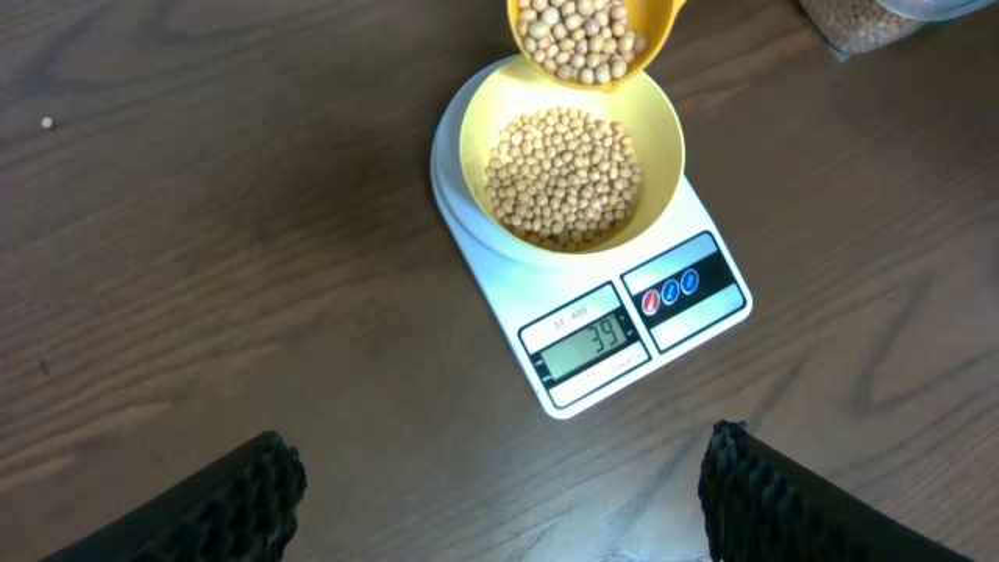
The camera sees the pale yellow bowl @ (515, 92) at a depth of 293 millimeters.
Aligning the TCP with the white scale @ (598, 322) requires a shift to the right.
Getting the TCP in line with the pale yellow bowl @ (515, 92) takes 7 millimeters right and 42 millimeters up.
